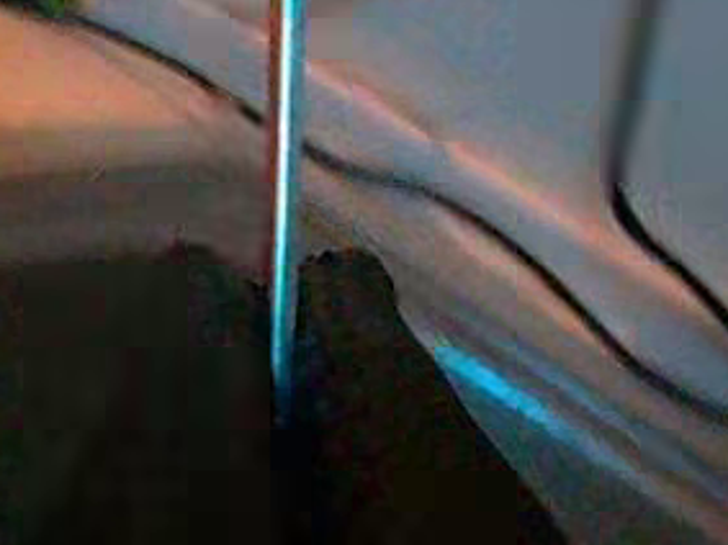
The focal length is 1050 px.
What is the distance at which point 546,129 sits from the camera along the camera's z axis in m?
0.454

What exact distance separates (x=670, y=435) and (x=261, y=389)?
36.4cm

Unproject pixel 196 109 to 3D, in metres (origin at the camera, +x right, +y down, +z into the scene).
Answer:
(-0.080, -0.077, 0.477)

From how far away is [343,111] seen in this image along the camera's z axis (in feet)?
1.589

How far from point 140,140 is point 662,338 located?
22.4 centimetres

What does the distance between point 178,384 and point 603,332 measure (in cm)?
38.2

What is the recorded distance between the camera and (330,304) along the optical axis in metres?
0.086

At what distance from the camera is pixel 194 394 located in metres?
0.072

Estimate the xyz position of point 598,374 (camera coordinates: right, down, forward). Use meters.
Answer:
(0.090, 0.040, 0.428)

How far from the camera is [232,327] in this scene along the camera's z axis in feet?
0.269

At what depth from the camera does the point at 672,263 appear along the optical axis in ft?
1.439

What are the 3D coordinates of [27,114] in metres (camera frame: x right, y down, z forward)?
(-0.132, -0.062, 0.385)

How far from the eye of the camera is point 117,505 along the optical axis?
6.3 centimetres

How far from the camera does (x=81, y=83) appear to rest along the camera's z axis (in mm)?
435

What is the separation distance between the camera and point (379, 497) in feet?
0.222

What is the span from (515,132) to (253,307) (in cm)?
38.6
